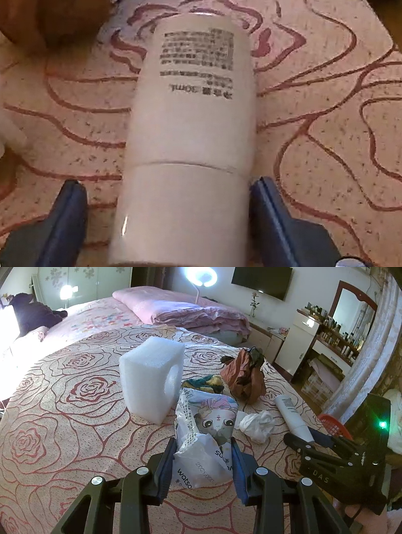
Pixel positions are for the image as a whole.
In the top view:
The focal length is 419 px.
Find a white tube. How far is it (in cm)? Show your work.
Pixel: (189, 145)
Opposite edges: (125, 145), (254, 155)
Size in the image = √((254 - 125)² + (155 - 145)²) = 129 px
Actual size ≈ 3.8 cm
Distance from the camera = focal length · actual size / size in the image = 419 · 3.8 / 129 = 12.3 cm
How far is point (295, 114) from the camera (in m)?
0.149
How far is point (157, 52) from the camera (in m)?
0.145
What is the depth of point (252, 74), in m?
0.146
